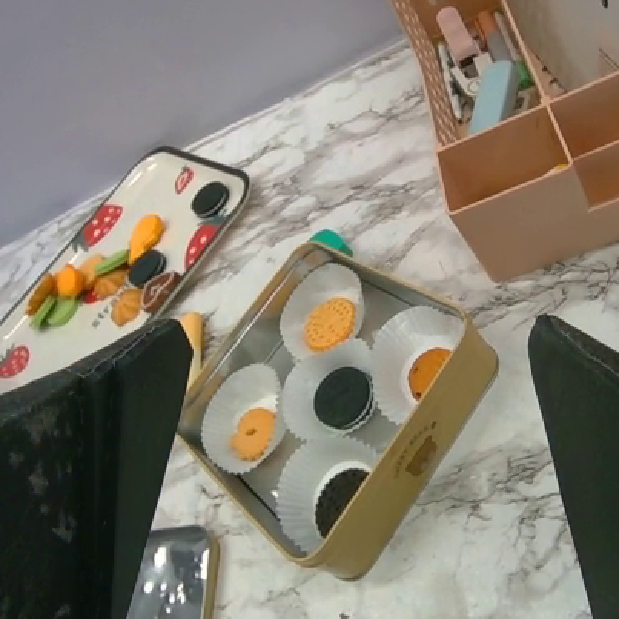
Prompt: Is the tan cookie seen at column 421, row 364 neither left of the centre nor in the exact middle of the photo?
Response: yes

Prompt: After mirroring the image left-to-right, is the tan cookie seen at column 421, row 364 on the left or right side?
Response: left

